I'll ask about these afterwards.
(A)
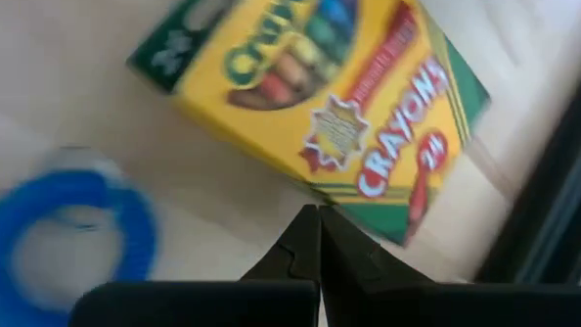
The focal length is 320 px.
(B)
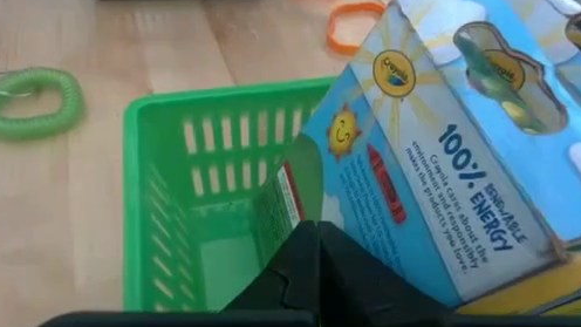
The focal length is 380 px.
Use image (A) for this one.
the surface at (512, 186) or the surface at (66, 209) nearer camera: the surface at (66, 209)
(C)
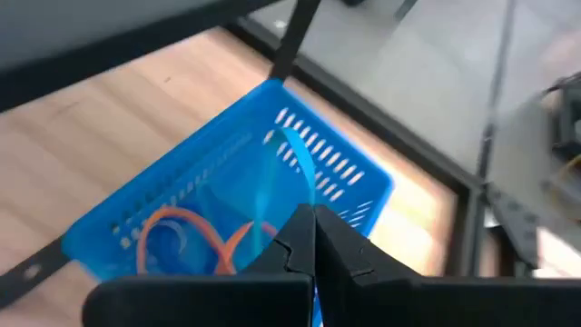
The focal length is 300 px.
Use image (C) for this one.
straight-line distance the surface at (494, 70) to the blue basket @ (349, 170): 282.9 centimetres
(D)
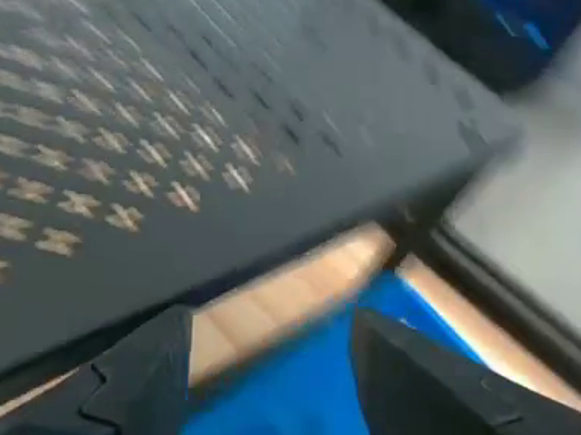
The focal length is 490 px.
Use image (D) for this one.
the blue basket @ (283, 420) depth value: 22.4 centimetres
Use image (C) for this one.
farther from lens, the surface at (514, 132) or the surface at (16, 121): the surface at (514, 132)
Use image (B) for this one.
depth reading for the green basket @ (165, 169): 14.4 centimetres
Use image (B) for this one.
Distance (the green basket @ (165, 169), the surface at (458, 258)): 10.9 centimetres
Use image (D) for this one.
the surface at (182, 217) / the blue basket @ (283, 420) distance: 14.5 centimetres
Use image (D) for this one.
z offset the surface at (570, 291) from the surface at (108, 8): 144.8 centimetres
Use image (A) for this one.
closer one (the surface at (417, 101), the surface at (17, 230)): the surface at (17, 230)
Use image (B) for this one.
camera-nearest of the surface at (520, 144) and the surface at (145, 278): the surface at (520, 144)
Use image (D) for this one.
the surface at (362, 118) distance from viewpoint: 15.8 centimetres
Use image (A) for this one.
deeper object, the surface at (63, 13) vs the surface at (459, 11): the surface at (459, 11)
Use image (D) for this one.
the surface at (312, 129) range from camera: 14.9 centimetres
